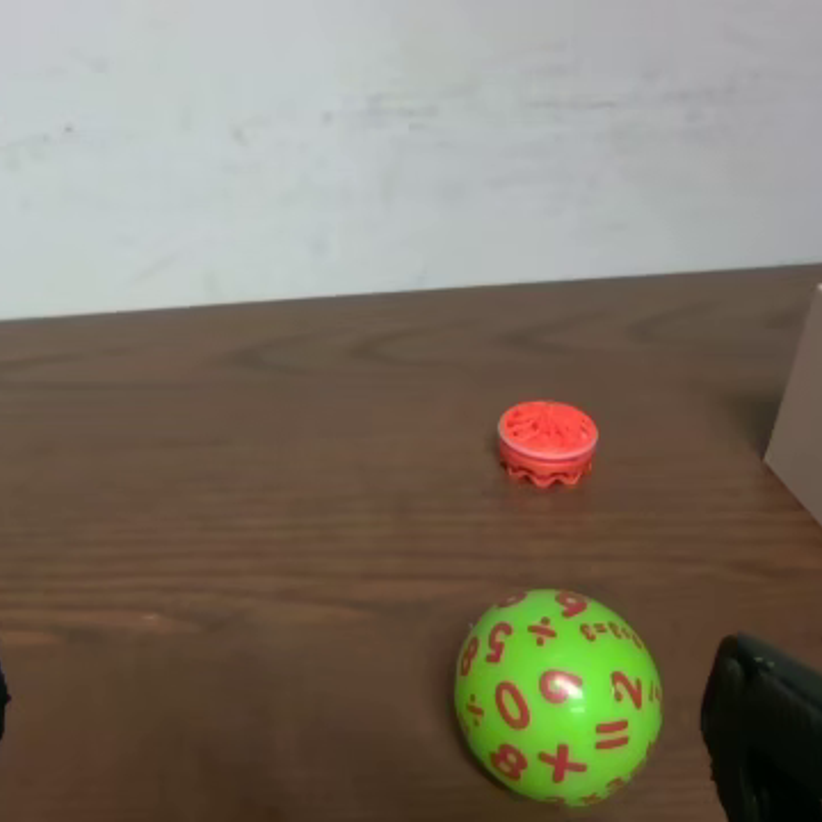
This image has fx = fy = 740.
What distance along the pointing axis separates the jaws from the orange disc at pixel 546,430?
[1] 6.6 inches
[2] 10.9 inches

2

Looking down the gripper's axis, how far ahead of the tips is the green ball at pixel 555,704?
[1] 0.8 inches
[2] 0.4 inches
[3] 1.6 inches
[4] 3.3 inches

4

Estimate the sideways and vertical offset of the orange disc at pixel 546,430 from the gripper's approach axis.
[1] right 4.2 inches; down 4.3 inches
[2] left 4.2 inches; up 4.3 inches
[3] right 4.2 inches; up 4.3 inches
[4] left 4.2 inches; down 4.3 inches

1

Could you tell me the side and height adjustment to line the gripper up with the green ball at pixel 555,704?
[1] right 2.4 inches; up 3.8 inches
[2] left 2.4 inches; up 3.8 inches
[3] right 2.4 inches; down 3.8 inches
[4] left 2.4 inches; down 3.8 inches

3

